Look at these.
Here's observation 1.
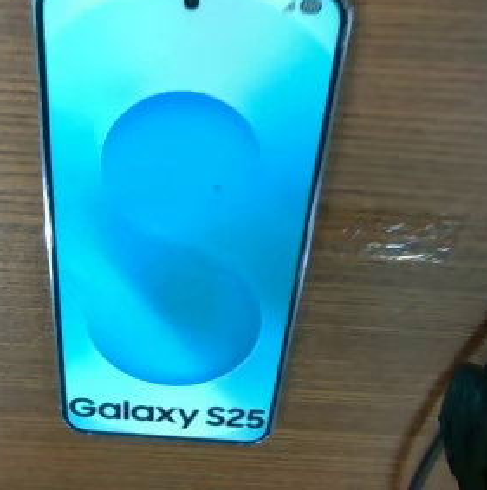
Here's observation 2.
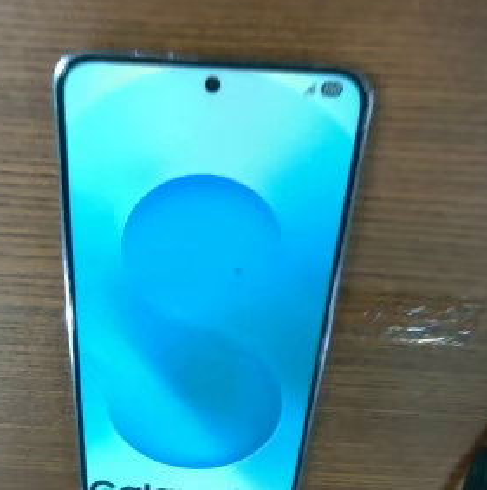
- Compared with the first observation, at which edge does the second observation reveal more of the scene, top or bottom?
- top
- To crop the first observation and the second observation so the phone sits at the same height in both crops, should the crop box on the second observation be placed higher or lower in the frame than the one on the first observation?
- lower
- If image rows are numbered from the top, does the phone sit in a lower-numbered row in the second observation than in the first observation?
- no
